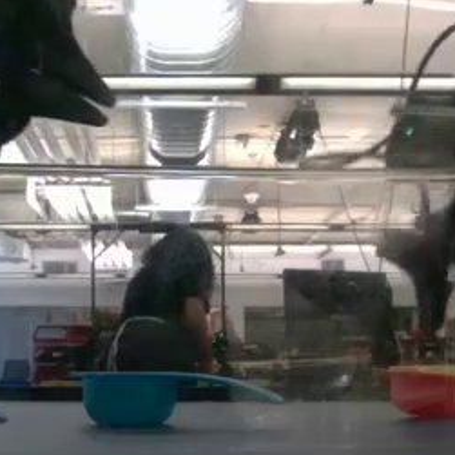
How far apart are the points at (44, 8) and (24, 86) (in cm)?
6.3
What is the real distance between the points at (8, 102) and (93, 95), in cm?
7.8
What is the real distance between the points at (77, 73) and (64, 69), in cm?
1.2
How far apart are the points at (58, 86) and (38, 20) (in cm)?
6.4
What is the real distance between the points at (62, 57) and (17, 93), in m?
0.047
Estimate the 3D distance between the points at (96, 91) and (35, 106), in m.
0.053
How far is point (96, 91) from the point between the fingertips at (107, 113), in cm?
2.2
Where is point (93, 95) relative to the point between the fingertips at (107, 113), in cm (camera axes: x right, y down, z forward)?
-0.9, -0.8, -1.8
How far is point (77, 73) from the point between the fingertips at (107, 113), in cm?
4.0
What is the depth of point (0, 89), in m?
0.481
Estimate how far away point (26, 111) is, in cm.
48.0
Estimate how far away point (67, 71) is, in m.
0.448
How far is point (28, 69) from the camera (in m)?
0.489
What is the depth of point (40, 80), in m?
0.487
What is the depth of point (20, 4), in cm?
41.0
